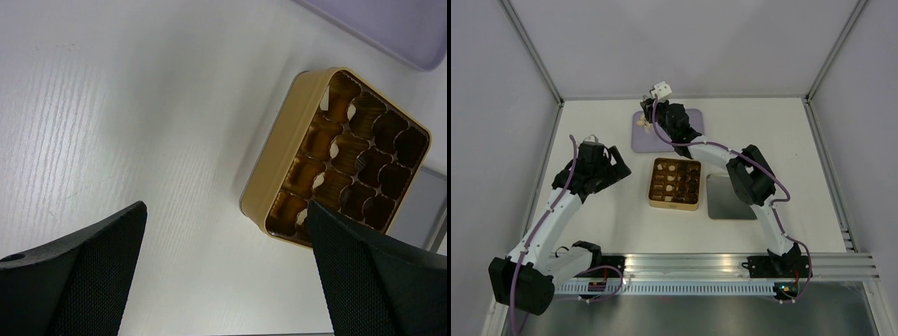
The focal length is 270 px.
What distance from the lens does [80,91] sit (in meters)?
0.234

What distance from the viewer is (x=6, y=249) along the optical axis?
24.1 centimetres

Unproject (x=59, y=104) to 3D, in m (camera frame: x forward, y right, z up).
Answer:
(0.230, -0.142, 0.055)

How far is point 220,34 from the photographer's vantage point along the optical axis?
10.46 inches

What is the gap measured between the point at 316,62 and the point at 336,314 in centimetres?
27.7

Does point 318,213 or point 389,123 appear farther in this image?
point 389,123

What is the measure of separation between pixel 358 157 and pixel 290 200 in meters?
0.094

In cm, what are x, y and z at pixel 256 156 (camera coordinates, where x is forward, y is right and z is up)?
(31.3, 3.3, 1.5)

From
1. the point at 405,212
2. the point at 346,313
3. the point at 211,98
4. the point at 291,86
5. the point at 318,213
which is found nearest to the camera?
the point at 346,313

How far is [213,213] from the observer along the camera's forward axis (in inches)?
12.18

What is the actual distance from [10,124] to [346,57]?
13.79 inches

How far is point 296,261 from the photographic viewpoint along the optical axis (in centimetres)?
37.5

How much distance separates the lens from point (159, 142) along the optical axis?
10.59 inches

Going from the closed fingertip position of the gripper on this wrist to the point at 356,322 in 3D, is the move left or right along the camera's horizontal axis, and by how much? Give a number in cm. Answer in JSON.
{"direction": "right", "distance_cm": 4.5}

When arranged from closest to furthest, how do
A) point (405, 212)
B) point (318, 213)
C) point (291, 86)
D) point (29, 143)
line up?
point (318, 213) → point (29, 143) → point (291, 86) → point (405, 212)

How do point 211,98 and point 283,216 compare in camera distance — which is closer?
point 211,98

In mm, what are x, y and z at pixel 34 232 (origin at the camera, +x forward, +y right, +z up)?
(246, -175, -57)

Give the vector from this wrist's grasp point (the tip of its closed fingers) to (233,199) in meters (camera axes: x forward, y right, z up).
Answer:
(0.165, 0.009, -0.016)

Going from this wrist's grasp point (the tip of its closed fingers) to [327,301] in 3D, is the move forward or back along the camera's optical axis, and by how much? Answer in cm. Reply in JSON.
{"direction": "back", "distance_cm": 3.0}

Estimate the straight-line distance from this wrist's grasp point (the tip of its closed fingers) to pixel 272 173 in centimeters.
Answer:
13.9

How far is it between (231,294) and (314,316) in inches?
6.28

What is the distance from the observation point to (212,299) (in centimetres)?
33.7

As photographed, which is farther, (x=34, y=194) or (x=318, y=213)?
(x=34, y=194)

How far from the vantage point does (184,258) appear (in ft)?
1.015

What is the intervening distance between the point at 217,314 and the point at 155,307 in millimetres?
83

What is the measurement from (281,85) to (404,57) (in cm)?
18.5

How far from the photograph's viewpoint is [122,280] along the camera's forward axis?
0.381ft
